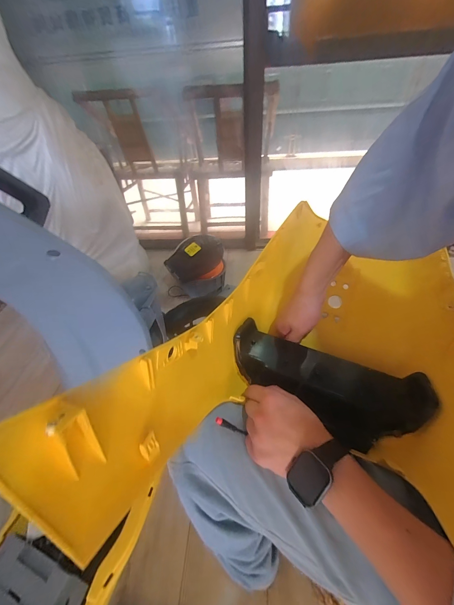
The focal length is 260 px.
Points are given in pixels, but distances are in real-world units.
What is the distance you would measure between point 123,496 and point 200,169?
67.04 inches

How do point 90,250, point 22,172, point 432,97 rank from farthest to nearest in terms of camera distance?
1. point 90,250
2. point 22,172
3. point 432,97

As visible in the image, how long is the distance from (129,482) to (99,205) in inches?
44.52

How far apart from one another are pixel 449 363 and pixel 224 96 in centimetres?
134.6

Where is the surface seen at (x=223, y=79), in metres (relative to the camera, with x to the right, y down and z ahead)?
(-0.017, -1.107, 1.270)

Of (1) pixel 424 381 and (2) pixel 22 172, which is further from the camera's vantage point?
(2) pixel 22 172

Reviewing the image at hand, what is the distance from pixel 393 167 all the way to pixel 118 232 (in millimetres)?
1169

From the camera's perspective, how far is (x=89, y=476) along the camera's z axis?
0.158 m

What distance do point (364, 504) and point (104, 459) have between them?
0.231 metres

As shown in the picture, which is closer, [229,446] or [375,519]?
[375,519]

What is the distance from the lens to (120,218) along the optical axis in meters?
1.173

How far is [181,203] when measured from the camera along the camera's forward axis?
5.953 ft

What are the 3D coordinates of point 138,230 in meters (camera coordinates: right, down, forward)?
(-0.587, -0.476, 1.692)

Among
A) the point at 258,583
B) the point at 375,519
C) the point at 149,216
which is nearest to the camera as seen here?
the point at 375,519

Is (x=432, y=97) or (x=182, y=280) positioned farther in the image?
(x=182, y=280)

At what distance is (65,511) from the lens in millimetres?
140

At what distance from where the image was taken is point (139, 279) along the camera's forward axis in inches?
22.00

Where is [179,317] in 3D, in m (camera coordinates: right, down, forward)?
(-0.132, 0.042, 0.711)

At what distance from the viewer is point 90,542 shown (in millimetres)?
145

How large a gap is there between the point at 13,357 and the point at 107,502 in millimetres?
1170

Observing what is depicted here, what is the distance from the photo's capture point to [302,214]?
0.531 metres

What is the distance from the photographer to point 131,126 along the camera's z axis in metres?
1.299

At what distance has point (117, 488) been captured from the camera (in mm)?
172
